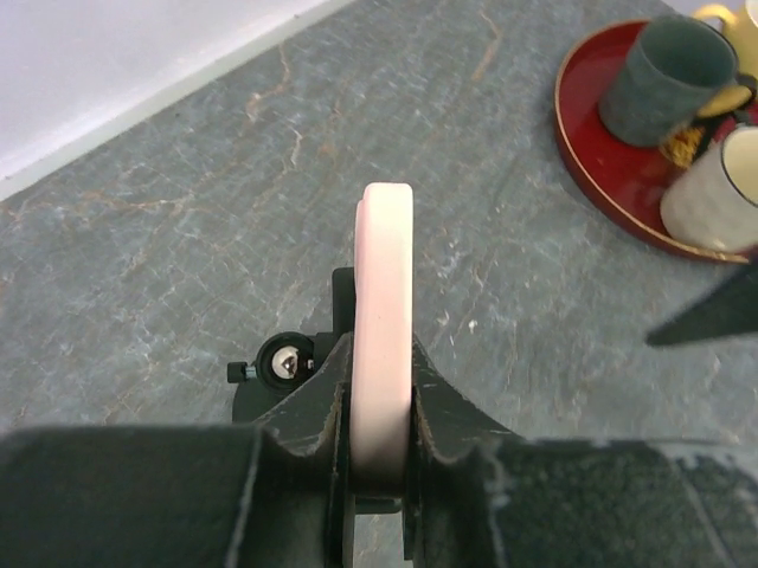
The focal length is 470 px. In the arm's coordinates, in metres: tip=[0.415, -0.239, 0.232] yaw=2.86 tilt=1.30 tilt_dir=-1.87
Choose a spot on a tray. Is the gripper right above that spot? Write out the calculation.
Tray: pixel (624, 178)
Spot straight below the gripper: (380, 343)
Offset right in the picture ≈ 0.253 m
Offset up in the picture ≈ 0.240 m
Picture right, in the arm's axes = (cos(yaw), sin(yaw)) = (cos(2.86), sin(2.86)) = (-0.961, 0.278)
Picture up, in the arm's axes = (-sin(yaw), cos(yaw)) = (-0.278, -0.961)
Move = offset right · picture right + offset up · picture up = 0.253 · (-0.961, 0.278) + 0.240 · (-0.278, -0.961) = (-0.310, -0.160) m
New position = tip + move = (0.415, -0.239) + (-0.310, -0.160) = (0.105, -0.399) m
Length of the move = √((-0.310)² + (-0.160)²) = 0.349 m
Lined up (within 0.02 m)? 0.349 ≥ 0.02, so no
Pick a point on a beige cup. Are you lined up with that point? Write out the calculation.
Beige cup: pixel (708, 207)
Spot straight below the gripper: (380, 343)
Offset right in the picture ≈ 0.283 m
Offset up in the picture ≈ 0.171 m
Picture right, in the arm's axes = (cos(yaw), sin(yaw)) = (cos(2.86), sin(2.86)) = (-0.961, 0.278)
Picture up, in the arm's axes = (-sin(yaw), cos(yaw)) = (-0.278, -0.961)
Move = offset right · picture right + offset up · picture up = 0.283 · (-0.961, 0.278) + 0.171 · (-0.278, -0.961) = (-0.320, -0.086) m
New position = tip + move = (0.415, -0.239) + (-0.320, -0.086) = (0.095, -0.325) m
Length of the move = √((-0.320)² + (-0.086)²) = 0.331 m
Lined up (within 0.02 m)? 0.331 ≥ 0.02, so no
